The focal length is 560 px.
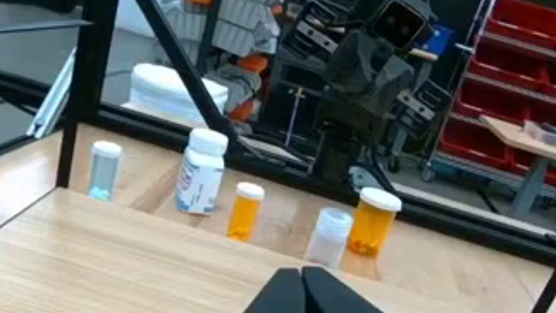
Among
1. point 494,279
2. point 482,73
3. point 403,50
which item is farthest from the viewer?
point 482,73

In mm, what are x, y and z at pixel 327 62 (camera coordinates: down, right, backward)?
(-96, 51, -592)

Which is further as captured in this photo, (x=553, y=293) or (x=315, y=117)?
(x=315, y=117)

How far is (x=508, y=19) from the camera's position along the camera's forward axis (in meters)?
4.534

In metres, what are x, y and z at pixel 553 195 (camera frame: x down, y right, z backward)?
(0.334, 2.307, -4.798)

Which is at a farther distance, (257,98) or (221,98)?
(257,98)

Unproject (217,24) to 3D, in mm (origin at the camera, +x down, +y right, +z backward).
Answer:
(-664, -311, -2864)

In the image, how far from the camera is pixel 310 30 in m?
0.601

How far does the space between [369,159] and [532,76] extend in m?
4.222

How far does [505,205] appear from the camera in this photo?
462.1 centimetres

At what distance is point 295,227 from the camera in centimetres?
63.1

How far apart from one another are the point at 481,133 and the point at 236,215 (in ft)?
14.895

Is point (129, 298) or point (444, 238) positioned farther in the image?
point (444, 238)

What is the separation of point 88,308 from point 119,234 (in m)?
0.096

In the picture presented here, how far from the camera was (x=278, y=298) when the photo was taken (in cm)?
8.8

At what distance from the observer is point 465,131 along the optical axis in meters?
4.726

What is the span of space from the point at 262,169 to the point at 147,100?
6.103 ft

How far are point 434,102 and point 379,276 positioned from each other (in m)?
0.196

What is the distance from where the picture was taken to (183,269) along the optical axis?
37.8 centimetres

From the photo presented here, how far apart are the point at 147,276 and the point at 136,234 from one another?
0.179ft

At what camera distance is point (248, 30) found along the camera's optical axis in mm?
2898

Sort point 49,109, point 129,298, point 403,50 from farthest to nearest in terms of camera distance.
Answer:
point 49,109
point 403,50
point 129,298

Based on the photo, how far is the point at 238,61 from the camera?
3.266m
